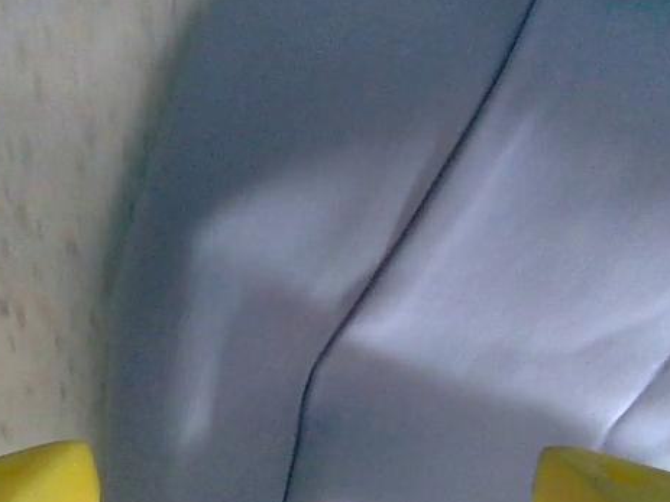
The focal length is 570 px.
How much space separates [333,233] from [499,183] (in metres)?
0.04

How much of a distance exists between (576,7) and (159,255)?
11.8cm

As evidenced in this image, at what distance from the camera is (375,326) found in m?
0.14

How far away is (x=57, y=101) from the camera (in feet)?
0.40

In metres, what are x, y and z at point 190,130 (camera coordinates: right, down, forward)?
(-0.034, -0.028, 0.130)

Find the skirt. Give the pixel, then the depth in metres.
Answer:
(450, 285), 0.145 metres

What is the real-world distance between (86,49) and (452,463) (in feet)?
0.46

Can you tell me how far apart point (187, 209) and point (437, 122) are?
62 millimetres

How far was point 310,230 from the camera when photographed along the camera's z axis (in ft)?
0.44

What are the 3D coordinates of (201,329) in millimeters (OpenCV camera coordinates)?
(-31, 18, 128)

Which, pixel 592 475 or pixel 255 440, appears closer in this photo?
pixel 592 475

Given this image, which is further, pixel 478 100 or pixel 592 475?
pixel 478 100

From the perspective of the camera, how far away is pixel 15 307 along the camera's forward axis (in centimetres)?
12.5

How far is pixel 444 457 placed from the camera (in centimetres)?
15.5

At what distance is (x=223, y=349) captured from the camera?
13.1 cm

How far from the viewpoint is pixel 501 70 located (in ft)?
0.45

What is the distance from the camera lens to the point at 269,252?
0.431ft
